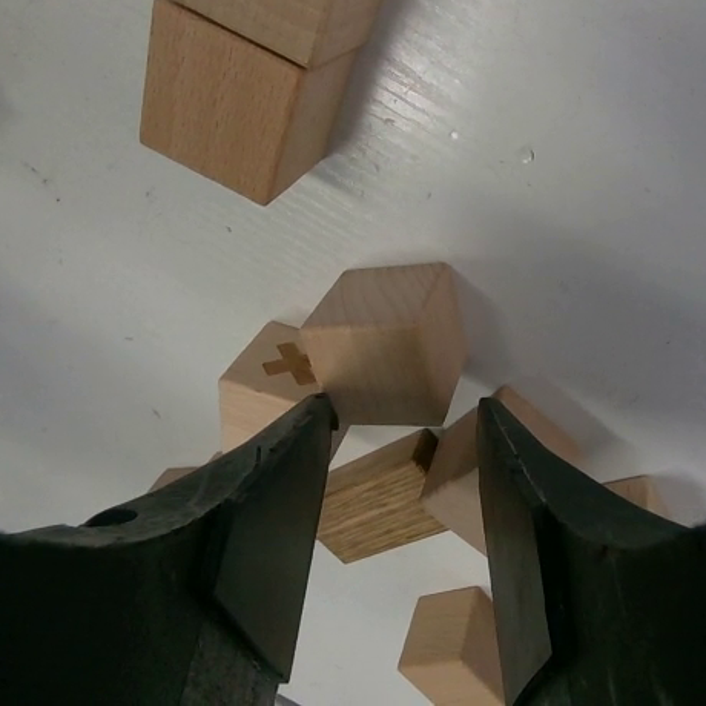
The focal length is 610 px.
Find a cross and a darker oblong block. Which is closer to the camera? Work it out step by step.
Cross: at (293, 362), depth ≈ 16.6 cm
Darker oblong block: at (373, 499), depth ≈ 19.1 cm
Comparison: 16.6 < 19.1
Answer: cross
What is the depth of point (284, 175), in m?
0.126
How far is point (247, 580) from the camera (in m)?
0.084
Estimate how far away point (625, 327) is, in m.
0.151
